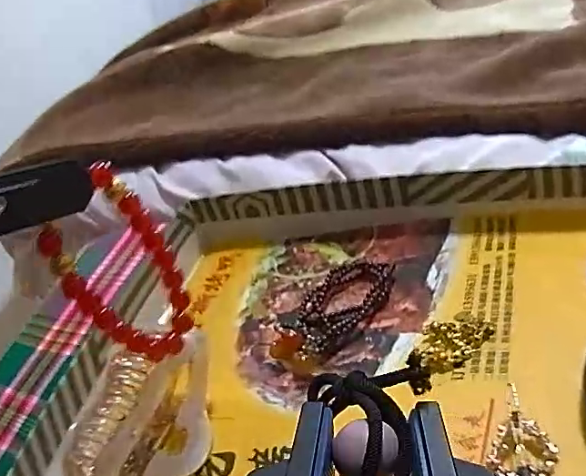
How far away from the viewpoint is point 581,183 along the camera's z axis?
10.50 inches

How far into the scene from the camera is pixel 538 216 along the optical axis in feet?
0.932

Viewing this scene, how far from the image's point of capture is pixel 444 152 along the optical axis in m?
0.466

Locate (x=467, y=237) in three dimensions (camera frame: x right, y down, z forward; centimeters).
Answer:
(9.5, -0.1, 29.8)

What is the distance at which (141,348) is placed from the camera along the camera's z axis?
0.206m

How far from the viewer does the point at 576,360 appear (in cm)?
20.9

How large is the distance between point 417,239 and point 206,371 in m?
0.138

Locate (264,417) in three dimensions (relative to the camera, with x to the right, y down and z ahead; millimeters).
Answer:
(-14, 81, 245)

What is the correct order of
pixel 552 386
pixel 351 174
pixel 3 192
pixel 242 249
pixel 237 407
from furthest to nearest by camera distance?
pixel 351 174, pixel 242 249, pixel 237 407, pixel 552 386, pixel 3 192

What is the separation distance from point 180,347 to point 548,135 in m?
0.381

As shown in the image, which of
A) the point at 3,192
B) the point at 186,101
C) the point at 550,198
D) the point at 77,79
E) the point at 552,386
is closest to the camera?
the point at 3,192

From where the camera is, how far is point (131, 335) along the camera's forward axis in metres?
0.201

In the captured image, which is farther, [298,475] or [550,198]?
[550,198]

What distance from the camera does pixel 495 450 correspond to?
0.627 ft

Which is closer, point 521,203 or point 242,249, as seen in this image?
point 521,203

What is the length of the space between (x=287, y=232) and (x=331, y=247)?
36 mm

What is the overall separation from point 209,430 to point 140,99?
1.918 ft

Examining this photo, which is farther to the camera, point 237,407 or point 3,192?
point 237,407

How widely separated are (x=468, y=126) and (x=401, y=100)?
87 millimetres

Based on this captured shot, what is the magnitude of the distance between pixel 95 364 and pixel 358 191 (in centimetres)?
17.8

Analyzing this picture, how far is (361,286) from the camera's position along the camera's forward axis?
11.51 inches

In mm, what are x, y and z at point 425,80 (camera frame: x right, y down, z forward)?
(141, -175, 586)

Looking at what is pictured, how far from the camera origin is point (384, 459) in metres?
0.110
